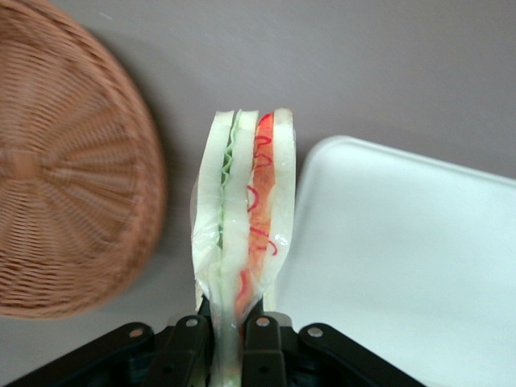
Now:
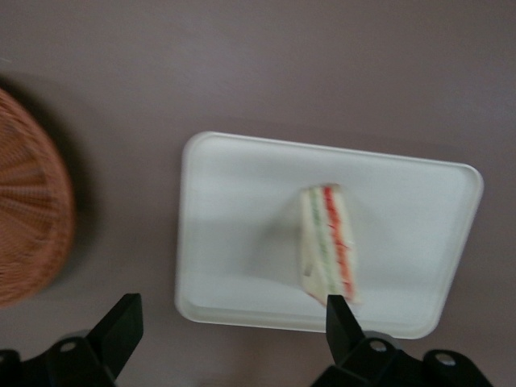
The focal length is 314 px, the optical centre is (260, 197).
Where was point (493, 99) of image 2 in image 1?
out of view
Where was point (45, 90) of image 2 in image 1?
[146, 58]
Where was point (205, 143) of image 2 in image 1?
[332, 151]
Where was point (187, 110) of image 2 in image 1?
[318, 106]
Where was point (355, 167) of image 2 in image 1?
out of view
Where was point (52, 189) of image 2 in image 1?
[140, 185]
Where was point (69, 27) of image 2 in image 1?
out of view
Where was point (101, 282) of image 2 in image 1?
[166, 301]
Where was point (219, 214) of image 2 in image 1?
[329, 240]
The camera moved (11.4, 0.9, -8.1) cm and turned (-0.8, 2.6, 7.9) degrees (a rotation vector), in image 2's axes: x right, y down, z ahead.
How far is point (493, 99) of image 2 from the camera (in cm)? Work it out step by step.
Same point in image 1: out of view, so can't triangulate
Depth by eye ≈ 37.7 cm
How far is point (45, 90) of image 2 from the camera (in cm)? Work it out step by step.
Same point in image 1: (146, 58)
Lens distortion: small
With the camera's turn undone = (146, 58) rotated by (0.8, -2.6, -7.9) degrees = (110, 68)
Shift in x = 110 - 45 = 65 px
Pixels from centre = 110 - 260 = -150 px
Depth = (focal length · move right - pixels from centre · move ahead) / shift = (314 · 11.4 - (-150) · (-8.1)) / 65 = (3579.6 - 1215) / 65 = 2364.6 / 65 = 36.4 cm
